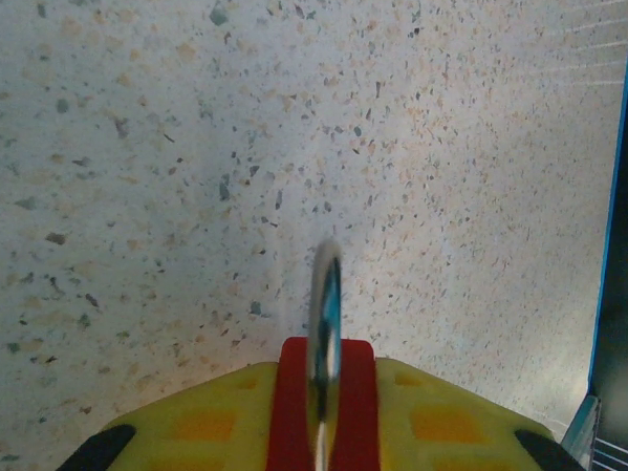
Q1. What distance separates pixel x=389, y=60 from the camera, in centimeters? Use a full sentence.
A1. The camera sees pixel x=389, y=60 at a depth of 12.6 cm.

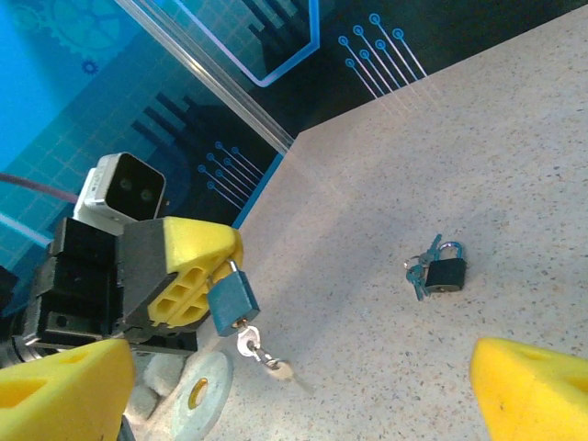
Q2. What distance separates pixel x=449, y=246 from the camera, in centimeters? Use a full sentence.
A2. The camera sees pixel x=449, y=246 at a depth of 34.2 cm.

